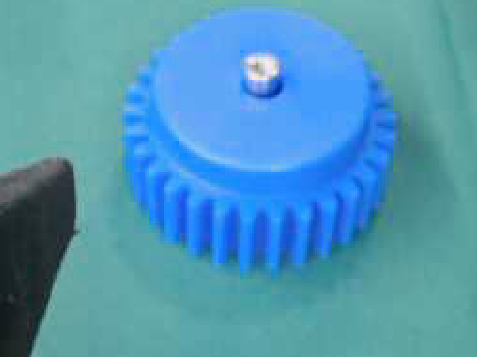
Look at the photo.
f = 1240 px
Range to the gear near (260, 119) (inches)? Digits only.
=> 15.7
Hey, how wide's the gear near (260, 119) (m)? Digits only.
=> 0.090
